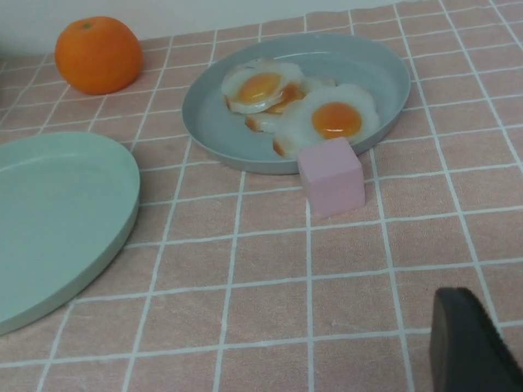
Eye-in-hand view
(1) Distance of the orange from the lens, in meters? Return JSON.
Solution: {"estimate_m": 0.444}
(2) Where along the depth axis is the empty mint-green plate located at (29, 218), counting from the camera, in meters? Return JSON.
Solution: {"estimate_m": 0.359}
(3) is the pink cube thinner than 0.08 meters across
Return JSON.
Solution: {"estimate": true}
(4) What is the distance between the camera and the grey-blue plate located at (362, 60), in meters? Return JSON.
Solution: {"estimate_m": 0.446}
